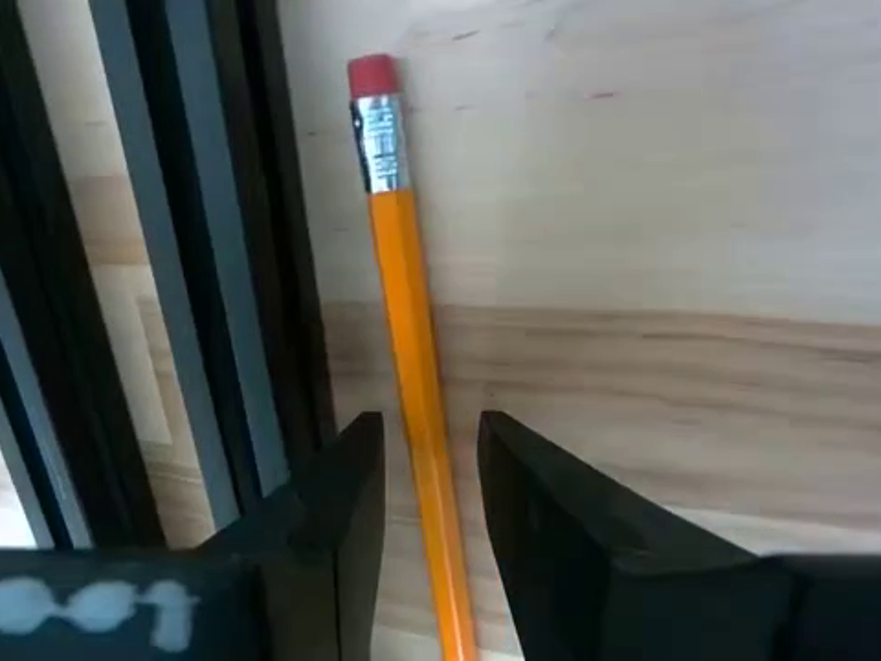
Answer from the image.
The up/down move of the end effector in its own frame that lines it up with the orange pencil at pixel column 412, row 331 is 21 mm up.
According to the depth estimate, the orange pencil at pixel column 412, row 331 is 102 mm from the camera.
